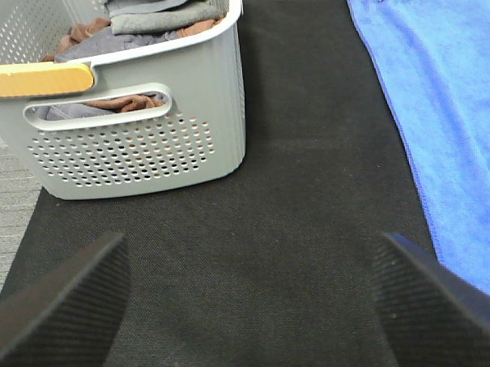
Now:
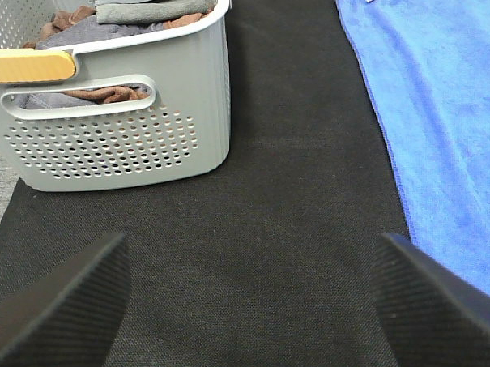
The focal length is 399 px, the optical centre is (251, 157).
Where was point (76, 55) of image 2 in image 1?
[94, 67]
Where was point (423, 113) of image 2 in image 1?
[440, 110]
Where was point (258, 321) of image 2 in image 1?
[279, 323]
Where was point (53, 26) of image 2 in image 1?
[71, 38]
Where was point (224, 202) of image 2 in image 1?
[242, 206]
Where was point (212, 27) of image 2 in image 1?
[225, 34]
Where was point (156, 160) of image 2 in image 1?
[174, 166]
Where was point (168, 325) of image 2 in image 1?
[191, 328]
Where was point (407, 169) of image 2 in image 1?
[426, 167]
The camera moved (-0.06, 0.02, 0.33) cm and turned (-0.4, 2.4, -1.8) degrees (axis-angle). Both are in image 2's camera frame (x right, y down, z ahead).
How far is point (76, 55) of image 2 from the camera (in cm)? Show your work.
In image 1: (94, 67)
Lens distortion: small
Corrected for the turn = (94, 67) rotated by (0.4, -2.4, 1.8) degrees = (77, 57)
Shift in y = 57 − 55 = 2 px, too small to triangulate
Estimated depth ≈ 29.2 cm
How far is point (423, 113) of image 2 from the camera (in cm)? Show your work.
In image 1: (440, 110)
Lens distortion: small
Corrected for the turn = (440, 110) rotated by (0.4, -2.4, 1.8) degrees = (421, 114)
Shift in x = 421 − 423 = -2 px, too small to triangulate
Estimated depth ≈ 50.3 cm
